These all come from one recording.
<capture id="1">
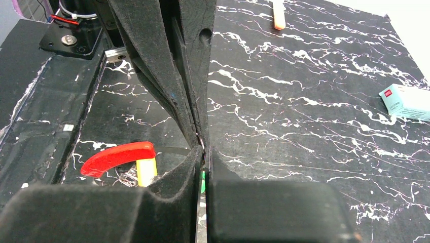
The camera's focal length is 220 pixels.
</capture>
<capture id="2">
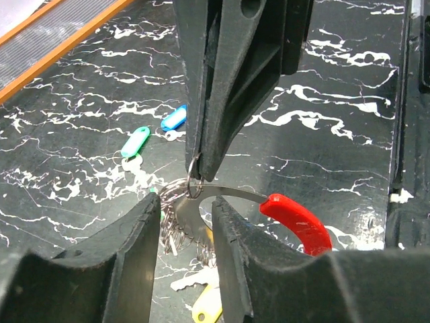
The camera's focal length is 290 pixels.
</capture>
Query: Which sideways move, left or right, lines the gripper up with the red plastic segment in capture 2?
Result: Right.
